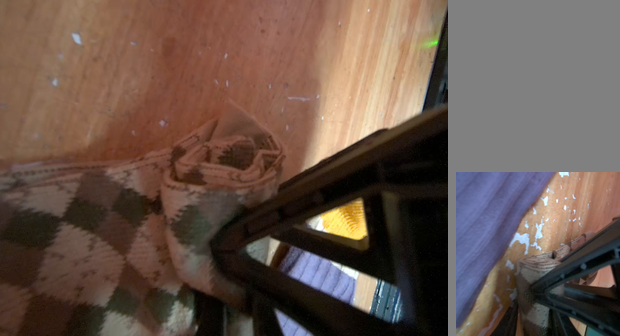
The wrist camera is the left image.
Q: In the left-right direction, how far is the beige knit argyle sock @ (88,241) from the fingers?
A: left by 5.4 cm
